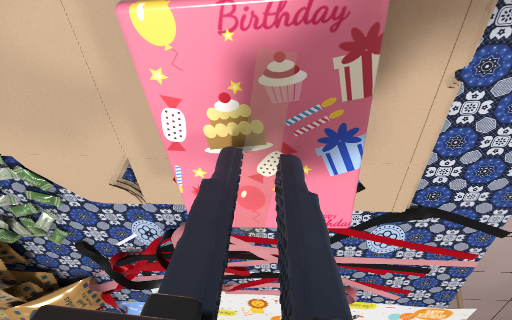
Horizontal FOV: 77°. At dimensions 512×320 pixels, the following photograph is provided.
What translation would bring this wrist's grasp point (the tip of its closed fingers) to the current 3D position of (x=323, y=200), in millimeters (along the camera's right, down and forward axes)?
(43, 24, 44)

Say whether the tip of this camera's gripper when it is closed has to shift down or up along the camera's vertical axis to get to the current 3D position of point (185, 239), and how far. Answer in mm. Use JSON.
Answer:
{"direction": "down", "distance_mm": 21}

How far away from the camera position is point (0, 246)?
43.1cm

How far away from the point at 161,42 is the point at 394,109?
0.610 ft

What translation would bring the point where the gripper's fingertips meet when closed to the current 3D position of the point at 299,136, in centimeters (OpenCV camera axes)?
(2.2, -1.6, 1.0)

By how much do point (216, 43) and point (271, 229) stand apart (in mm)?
277

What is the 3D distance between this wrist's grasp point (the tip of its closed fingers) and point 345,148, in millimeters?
51

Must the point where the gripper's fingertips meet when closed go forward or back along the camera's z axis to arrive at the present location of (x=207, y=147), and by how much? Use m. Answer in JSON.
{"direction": "forward", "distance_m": 0.021}

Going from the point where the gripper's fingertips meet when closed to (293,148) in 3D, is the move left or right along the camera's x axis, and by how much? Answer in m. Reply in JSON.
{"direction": "right", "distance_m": 0.020}

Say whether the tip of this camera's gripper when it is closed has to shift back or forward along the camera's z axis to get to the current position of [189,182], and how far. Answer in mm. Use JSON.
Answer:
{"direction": "forward", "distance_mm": 42}

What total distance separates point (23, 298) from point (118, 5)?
0.52m

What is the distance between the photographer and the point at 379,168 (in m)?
0.30

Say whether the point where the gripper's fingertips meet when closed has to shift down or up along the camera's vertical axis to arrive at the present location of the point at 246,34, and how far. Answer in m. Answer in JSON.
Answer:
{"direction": "up", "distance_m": 0.058}

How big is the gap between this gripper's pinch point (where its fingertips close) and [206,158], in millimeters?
42

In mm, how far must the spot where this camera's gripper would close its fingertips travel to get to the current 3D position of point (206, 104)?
42

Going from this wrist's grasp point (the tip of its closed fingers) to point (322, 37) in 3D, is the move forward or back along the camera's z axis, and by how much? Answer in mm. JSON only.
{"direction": "back", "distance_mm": 27}

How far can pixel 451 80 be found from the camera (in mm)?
239

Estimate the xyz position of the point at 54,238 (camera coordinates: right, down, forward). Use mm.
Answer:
(-262, 102, 419)

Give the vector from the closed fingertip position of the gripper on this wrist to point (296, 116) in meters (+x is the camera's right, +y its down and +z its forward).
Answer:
(0.020, -0.026, 0.001)

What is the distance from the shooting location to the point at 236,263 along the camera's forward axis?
0.44 m
